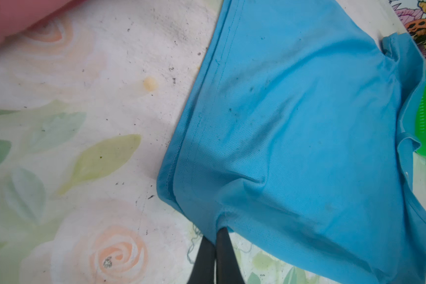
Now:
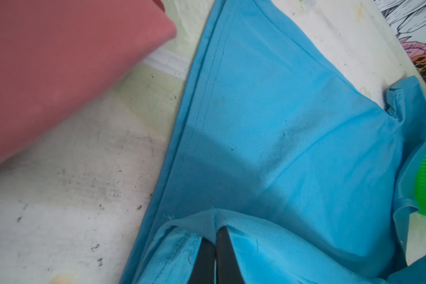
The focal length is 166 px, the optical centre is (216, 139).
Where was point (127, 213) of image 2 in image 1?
[191, 54]
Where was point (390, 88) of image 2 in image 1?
[385, 37]
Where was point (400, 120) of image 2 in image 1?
[396, 60]
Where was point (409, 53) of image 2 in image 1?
[401, 20]
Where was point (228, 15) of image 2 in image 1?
out of view
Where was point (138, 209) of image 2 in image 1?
[198, 54]
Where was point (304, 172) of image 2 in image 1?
[316, 74]
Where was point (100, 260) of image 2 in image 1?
[174, 79]
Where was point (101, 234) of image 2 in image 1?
[175, 61]
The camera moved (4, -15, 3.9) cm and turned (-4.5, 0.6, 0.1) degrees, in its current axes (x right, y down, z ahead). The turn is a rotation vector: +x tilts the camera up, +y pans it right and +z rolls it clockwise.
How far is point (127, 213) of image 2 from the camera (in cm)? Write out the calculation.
Same point in image 1: (191, 54)
Lens distortion: small, but non-square pixels can throw off triangulation
Depth by eye ≈ 12.8 cm
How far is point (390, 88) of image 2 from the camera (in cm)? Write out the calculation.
Same point in image 1: (385, 37)
Lens distortion: small, but non-square pixels can throw off triangulation
Depth by eye ≈ 31.5 cm
